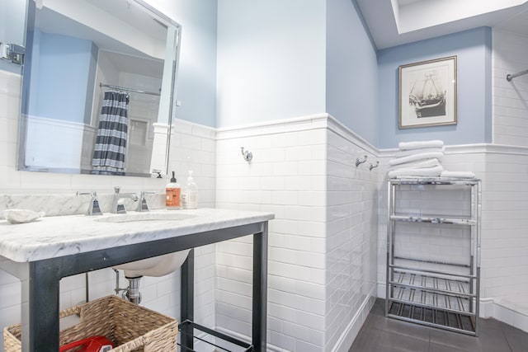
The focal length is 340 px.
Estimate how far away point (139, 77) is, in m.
1.687
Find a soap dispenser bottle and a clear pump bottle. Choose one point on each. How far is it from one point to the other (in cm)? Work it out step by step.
Soap dispenser bottle: at (172, 194), depth: about 173.3 cm
Clear pump bottle: at (190, 194), depth: about 180.9 cm
Gap across the image: about 7.1 cm
Depth gap = 180.9 - 173.3 = 7.6 cm
Straight-line distance = sqrt(gap across the image^2 + depth gap^2) = sqrt(7.1^2 + 7.6^2) = 10.4 cm
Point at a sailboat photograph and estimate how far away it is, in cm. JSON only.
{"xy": [428, 93], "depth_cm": 284.4}
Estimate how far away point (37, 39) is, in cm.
133.0
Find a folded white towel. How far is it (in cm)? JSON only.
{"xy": [417, 172], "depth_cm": 253.4}
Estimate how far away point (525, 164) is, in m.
2.663
